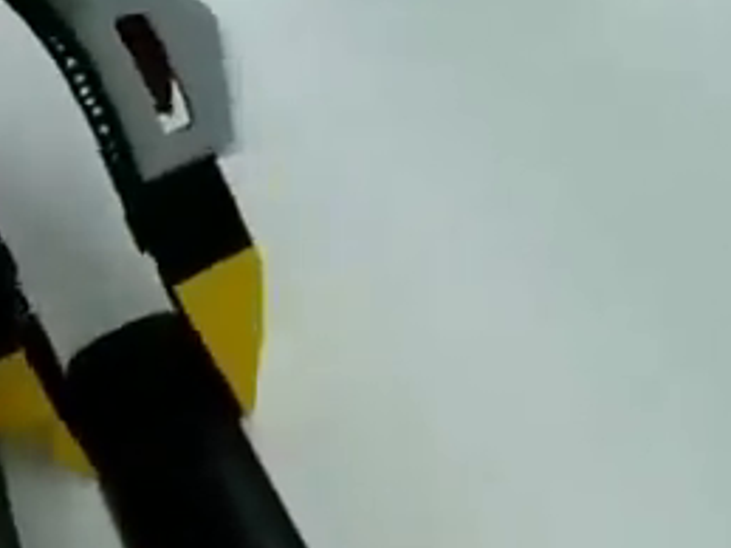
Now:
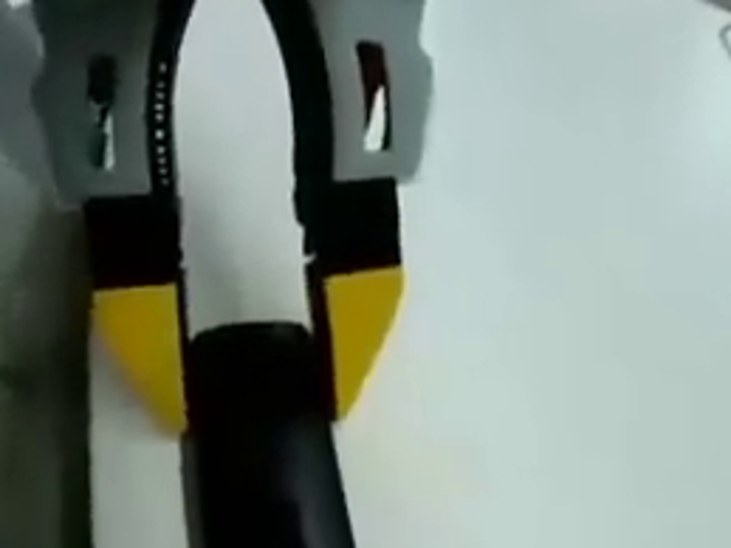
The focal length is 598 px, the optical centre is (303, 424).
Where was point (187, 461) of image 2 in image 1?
[106, 497]
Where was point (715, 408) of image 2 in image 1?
[672, 284]
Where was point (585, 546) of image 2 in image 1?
[548, 477]
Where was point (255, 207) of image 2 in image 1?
hidden
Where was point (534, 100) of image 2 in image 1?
out of view
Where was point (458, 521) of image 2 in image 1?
[401, 482]
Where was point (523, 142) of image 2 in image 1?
[407, 36]
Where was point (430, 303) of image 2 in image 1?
[329, 245]
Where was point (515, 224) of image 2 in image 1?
[410, 130]
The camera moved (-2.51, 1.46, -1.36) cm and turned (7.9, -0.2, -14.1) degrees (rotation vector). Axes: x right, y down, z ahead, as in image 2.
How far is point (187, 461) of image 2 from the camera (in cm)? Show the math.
Match in image 1: (106, 497)
Lens distortion: too large to triangulate
Depth by eye: about 16.8 cm
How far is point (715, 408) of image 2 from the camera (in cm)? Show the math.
Match in image 1: (672, 284)
Lens distortion: too large to triangulate
Depth by eye: about 19.4 cm
